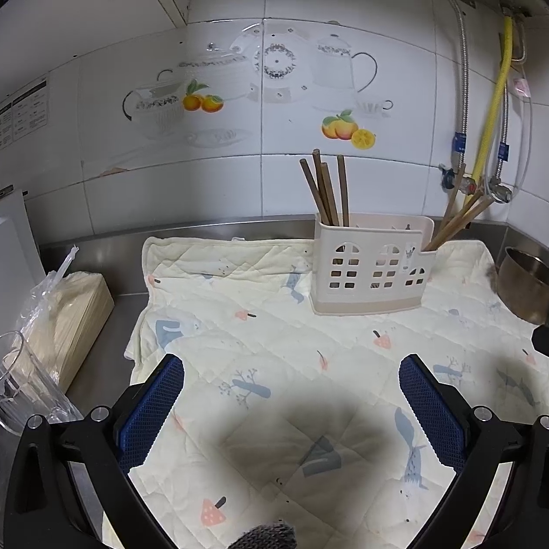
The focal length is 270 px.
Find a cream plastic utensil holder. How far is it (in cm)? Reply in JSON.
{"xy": [372, 266], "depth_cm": 36.5}
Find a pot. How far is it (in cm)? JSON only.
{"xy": [522, 287], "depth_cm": 36.6}
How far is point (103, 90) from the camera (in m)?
0.274
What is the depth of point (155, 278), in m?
0.419
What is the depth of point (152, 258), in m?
0.403
